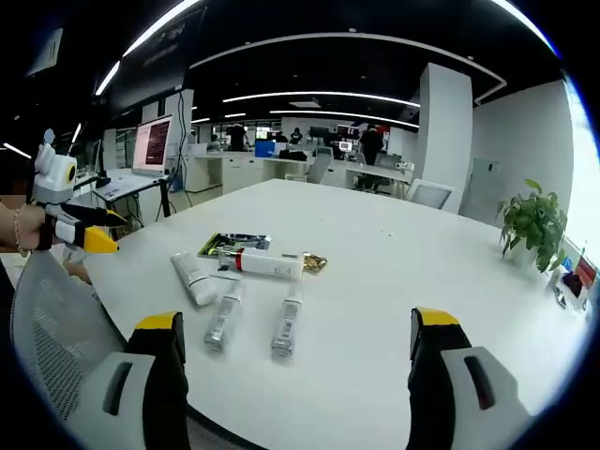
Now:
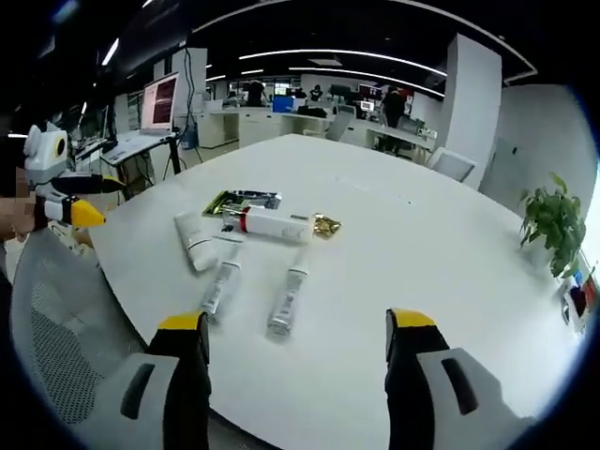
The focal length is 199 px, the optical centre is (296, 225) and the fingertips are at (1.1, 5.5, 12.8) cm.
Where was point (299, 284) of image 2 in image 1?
[295, 312]
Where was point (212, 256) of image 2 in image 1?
[212, 292]
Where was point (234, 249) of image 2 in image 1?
[232, 286]
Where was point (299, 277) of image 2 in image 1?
[295, 306]
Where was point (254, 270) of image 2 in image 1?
[252, 303]
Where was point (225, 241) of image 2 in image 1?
[222, 279]
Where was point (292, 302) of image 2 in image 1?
[292, 327]
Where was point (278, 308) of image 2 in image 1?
[279, 333]
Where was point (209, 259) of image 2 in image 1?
[209, 294]
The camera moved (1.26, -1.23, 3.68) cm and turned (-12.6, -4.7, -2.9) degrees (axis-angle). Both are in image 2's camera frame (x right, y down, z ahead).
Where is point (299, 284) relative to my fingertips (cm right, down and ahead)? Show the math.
In image 1: (295, 312)
Lens distortion: too large to triangulate
Estimated depth ≈ 24.0 cm
Right of the camera ≈ 0.3 cm
Down from the camera ≈ 7.3 cm
From the fingertips = (right, down, depth) − fingertips = (0.3, 7.3, 24.0) − (1.1, 5.5, 12.8) = (-0.8, 1.8, 11.2) cm
Would closing now pinch that exact spot? no
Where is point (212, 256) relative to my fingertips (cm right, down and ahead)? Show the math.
In image 1: (212, 292)
Lens distortion: too large to triangulate
Estimated depth ≈ 27.4 cm
Right of the camera ≈ -12.6 cm
Down from the camera ≈ 4.6 cm
From the fingertips = (right, down, depth) − fingertips = (-12.6, 4.6, 27.4) − (1.1, 5.5, 12.8) = (-13.7, -0.9, 14.6) cm
Would closing now pinch that exact spot? no
